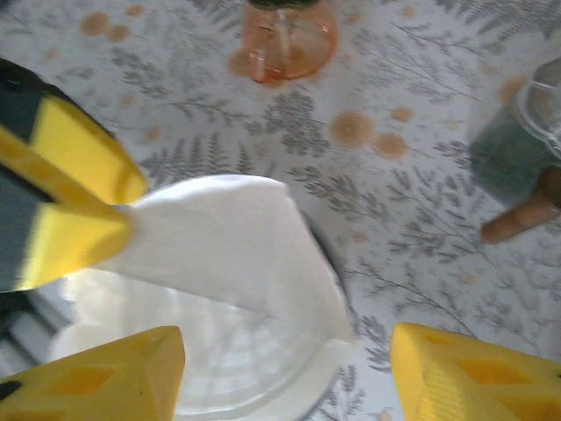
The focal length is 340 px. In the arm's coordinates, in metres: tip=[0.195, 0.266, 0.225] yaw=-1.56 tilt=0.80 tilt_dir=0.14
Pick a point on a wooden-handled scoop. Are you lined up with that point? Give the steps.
Wooden-handled scoop: at (542, 208)
Spot straight below the gripper: (302, 338)
Gap right in the picture ≈ 0.152 m
Gap up in the picture ≈ 0.075 m
Picture right, in the arm's axes = (cos(yaw), sin(yaw)) = (cos(-1.56), sin(-1.56)) = (0.011, -1.000)
Picture up, in the arm's axes = (-sin(yaw), cos(yaw)) = (1.000, 0.011)
Move = gap right × picture right + gap up × picture up = 0.152 × (0.011, -1.000) + 0.075 × (1.000, 0.011) = (0.077, -0.151) m
New position = tip + move = (0.195, 0.266) + (0.077, -0.151) = (0.272, 0.115) m
Length of the move = √(0.077² + (-0.151)²) = 0.169 m
Lined up (within 0.02 m)? 0.169 ≥ 0.02, so no
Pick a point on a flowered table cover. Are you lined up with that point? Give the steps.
Flowered table cover: at (365, 138)
Spot straight below the gripper: (302, 338)
Gap right in the picture ≈ 0.057 m
Gap up in the picture ≈ 0.186 m
Picture right, in the arm's axes = (cos(yaw), sin(yaw)) = (cos(-1.56), sin(-1.56)) = (0.011, -1.000)
Picture up, in the arm's axes = (-sin(yaw), cos(yaw)) = (1.000, 0.011)
Move = gap right × picture right + gap up × picture up = 0.057 × (0.011, -1.000) + 0.186 × (1.000, 0.011) = (0.187, -0.055) m
New position = tip + move = (0.195, 0.266) + (0.187, -0.055) = (0.382, 0.211) m
Length of the move = √(0.187² + (-0.055)²) = 0.195 m
Lined up (within 0.02 m)? 0.195 ≥ 0.02, so no
